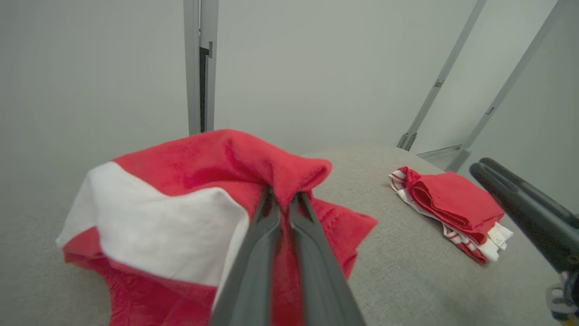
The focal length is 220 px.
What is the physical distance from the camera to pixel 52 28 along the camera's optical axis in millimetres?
361

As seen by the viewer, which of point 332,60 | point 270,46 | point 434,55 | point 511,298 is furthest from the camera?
point 434,55

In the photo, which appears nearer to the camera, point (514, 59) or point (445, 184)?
point (445, 184)

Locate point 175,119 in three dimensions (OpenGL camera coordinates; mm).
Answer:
(-293, 138, -568)

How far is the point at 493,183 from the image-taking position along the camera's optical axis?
0.612 feet

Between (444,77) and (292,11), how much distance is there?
2.771 feet

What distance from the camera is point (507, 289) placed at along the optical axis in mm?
266

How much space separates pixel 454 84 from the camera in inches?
42.26

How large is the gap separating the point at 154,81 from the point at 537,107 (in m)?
1.302

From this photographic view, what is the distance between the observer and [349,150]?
521 mm

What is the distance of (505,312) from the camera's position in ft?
0.784

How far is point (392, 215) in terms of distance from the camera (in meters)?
0.330

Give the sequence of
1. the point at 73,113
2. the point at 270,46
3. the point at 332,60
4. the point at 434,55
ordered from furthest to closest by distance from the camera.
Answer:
the point at 434,55, the point at 332,60, the point at 270,46, the point at 73,113

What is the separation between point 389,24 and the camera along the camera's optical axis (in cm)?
70.9

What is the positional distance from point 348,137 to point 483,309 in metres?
0.791

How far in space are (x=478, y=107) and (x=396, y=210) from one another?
1453mm

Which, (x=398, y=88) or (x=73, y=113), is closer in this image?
(x=73, y=113)

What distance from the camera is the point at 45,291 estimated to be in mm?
165

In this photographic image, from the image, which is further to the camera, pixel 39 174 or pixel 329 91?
pixel 329 91

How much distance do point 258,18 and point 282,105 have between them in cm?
24.3

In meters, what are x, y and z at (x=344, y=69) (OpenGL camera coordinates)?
(0.182, 0.346, -0.732)

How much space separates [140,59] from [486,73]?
150.4 centimetres

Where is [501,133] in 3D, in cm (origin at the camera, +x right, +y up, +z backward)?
(91.3, 17.2, -92.1)
